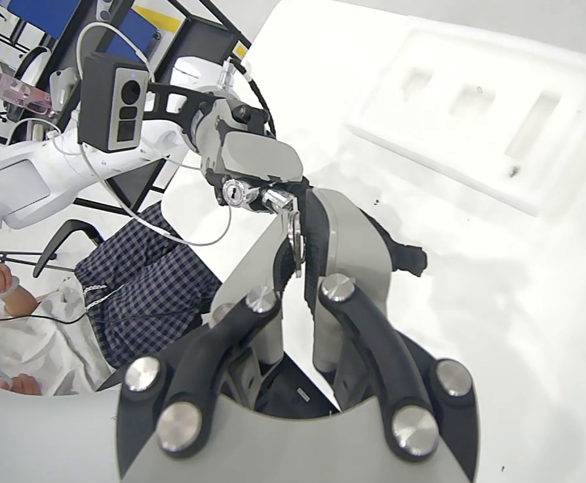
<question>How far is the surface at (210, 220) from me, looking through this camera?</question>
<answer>0.675 metres</answer>
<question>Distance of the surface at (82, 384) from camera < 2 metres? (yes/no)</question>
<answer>Yes</answer>
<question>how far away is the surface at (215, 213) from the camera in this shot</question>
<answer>0.670 metres</answer>
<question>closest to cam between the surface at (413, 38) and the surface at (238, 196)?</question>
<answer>The surface at (238, 196)</answer>
